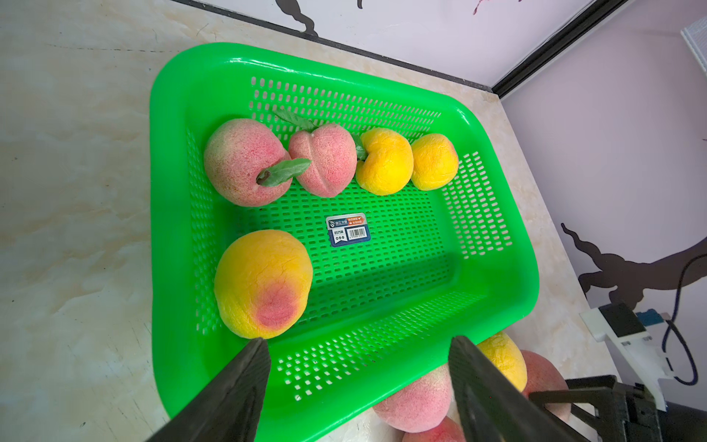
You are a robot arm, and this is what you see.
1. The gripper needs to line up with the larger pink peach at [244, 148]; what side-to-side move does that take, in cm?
About 8.6cm left.
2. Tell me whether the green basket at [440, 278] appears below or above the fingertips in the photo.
The green basket at [440, 278] appears above the fingertips in the photo.
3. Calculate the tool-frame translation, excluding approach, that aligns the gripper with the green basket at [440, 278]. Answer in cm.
It's 11.9cm right and 14.4cm down.
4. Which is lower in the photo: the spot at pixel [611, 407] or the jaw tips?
In the photo, the spot at pixel [611, 407] appears lower than the jaw tips.
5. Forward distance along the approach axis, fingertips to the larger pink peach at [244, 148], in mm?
130mm in the pointing direction.
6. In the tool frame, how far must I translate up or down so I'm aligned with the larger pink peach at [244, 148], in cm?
Move 4.3cm up.
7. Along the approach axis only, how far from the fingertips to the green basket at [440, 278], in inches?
8.1in forward.
